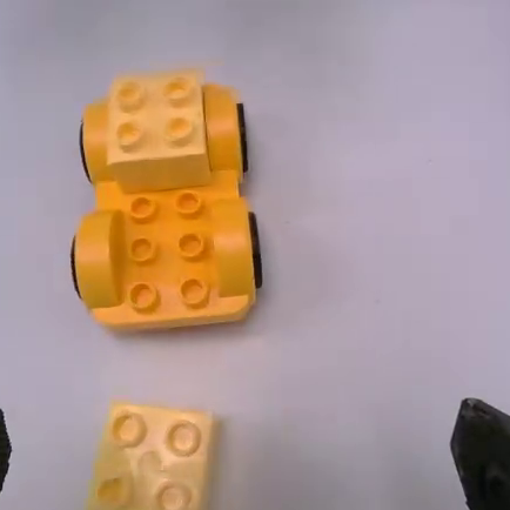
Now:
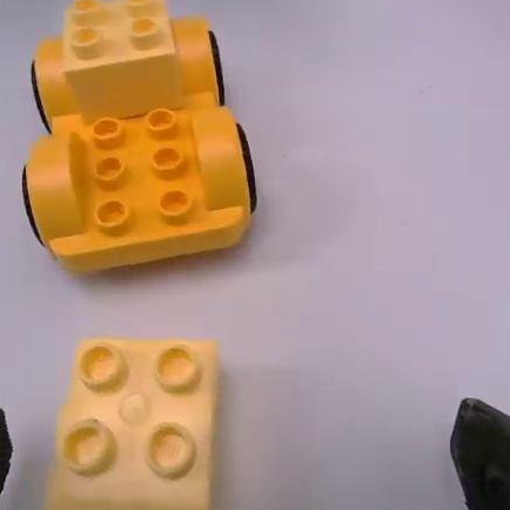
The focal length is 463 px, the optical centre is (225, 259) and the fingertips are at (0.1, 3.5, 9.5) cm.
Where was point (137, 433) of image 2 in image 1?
[150, 483]
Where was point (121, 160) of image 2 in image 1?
[152, 240]
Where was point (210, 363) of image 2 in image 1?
[207, 436]
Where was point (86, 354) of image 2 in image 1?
[116, 420]
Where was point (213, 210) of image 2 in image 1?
[224, 297]
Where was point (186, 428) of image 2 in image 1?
[185, 485]
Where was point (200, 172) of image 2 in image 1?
[215, 260]
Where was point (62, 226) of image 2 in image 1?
[101, 299]
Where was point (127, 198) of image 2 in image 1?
[155, 277]
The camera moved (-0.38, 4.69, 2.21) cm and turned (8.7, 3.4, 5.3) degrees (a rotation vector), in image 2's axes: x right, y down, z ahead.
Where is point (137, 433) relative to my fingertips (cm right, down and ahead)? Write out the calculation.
In image 1: (150, 483)
Lens distortion: small
Without the rotation = (150, 483) rotated by (-8.7, -3.4, -5.3) degrees = (140, 589)
Shift in y = 589 - 433 = 156 px
Pixels from centre = 589 - 259 = 330 px
Depth = (focal length · move down - pixels from centre · move ahead) / shift = (463 · 4.69 - 330 · 2.21) / 156 = (2171.47 - 729.3) / 156 = 1442.17 / 156 = 9.2 cm
Right of the camera = (x - centre x) · depth / focal length = (137 - 225) · 9.2 / 463 = -1.7 cm
Down from the camera = (y - centre y) · depth / focal length = (433 - 259) · 9.2 / 463 = 3.5 cm
Offset = (right, down, depth) - fingertips = (-1.7, 3.5, 9.2) - (0.1, 3.5, 9.5) = (-1.8, 0.0, -0.3) cm
Would closing now pinch that exact spot? yes
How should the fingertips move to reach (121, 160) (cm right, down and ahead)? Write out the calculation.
In image 1: (152, 240)
Lens distortion: small
Without the rotation = (152, 240) rotated by (-8.7, -3.4, -5.3) degrees = (125, 319)
Shift in y = 319 - 160 = 159 px
Pixels from centre = 319 - 259 = 60 px
Depth = (focal length · move down - pixels from centre · move ahead) / shift = (463 · 4.69 - 60 · 2.21) / 159 = (2171.47 - 132.6) / 159 = 2038.87 / 159 = 12.8 cm
Right of the camera = (x - centre x) · depth / focal length = (121 - 225) · 12.8 / 463 = -2.9 cm
Down from the camera = (y - centre y) · depth / focal length = (160 - 259) · 12.8 / 463 = -2.7 cm
Offset = (right, down, depth) - fingertips = (-2.9, -2.7, 12.8) - (0.1, 3.5, 9.5) = (-3.0, -6.2, 3.3) cm
Would closing now pinch that exact spot? no
